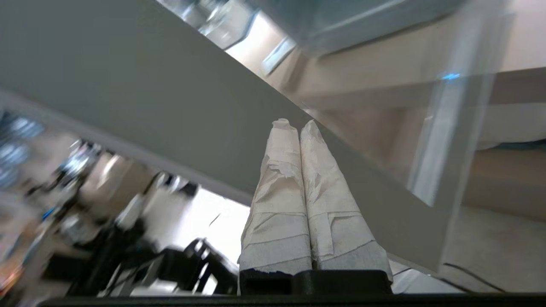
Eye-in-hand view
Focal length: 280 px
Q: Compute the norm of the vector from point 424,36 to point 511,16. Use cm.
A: 11.7 cm
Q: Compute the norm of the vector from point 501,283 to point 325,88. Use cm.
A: 92.3 cm
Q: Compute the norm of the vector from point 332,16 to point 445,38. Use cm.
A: 26.5 cm
